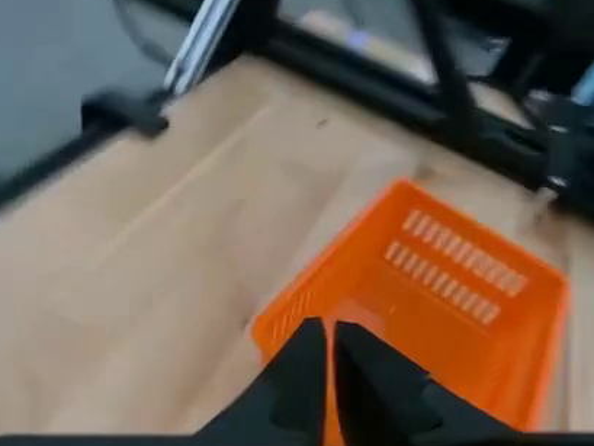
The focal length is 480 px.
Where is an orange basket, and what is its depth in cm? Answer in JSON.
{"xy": [418, 275], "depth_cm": 29.4}
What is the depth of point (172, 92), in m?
0.38
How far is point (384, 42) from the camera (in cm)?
53.3
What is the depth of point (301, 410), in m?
0.07
